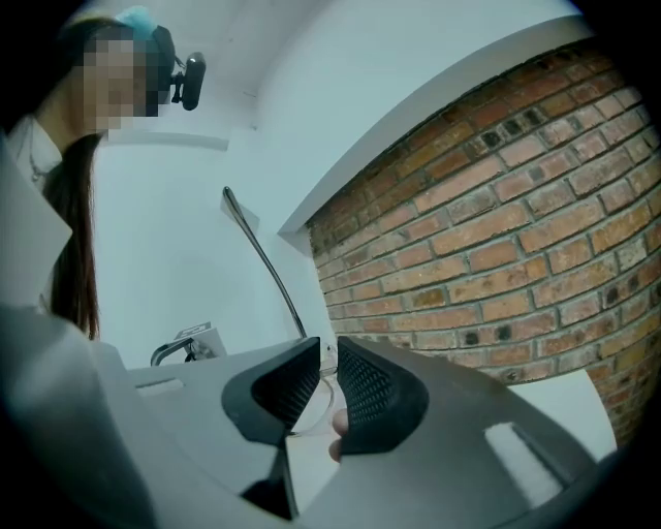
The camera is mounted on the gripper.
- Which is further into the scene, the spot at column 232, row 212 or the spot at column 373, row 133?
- the spot at column 232, row 212
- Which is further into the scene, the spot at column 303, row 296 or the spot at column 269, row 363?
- the spot at column 303, row 296
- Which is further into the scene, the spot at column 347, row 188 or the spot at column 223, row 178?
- the spot at column 223, row 178
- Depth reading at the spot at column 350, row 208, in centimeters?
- about 53.8 centimetres
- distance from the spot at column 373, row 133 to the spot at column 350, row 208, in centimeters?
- about 26.6 centimetres
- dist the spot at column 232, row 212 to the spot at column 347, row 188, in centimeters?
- about 53.0 centimetres
